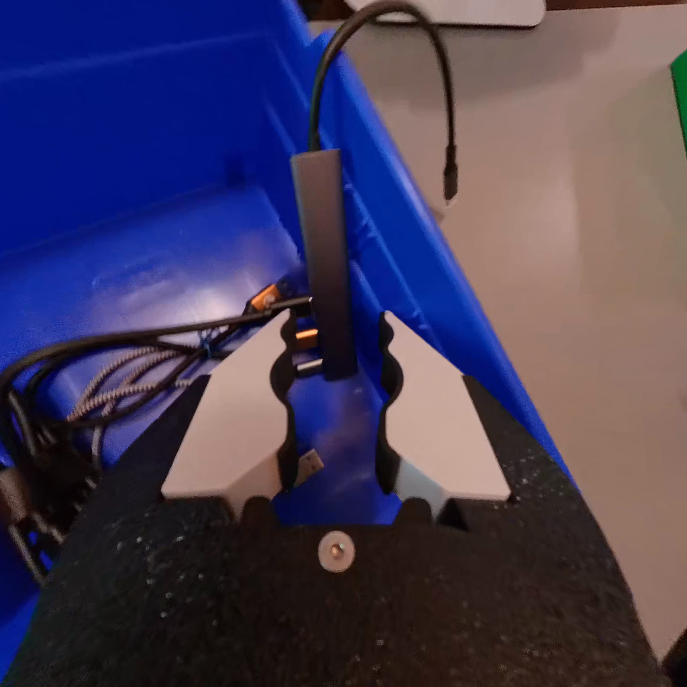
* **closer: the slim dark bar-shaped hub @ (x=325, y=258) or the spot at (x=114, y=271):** slim dark bar-shaped hub @ (x=325, y=258)
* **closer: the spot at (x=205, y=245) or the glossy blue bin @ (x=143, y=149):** glossy blue bin @ (x=143, y=149)
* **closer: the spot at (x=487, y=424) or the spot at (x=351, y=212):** spot at (x=487, y=424)
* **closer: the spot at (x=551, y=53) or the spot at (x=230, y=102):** spot at (x=230, y=102)
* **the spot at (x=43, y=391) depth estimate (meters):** 0.148
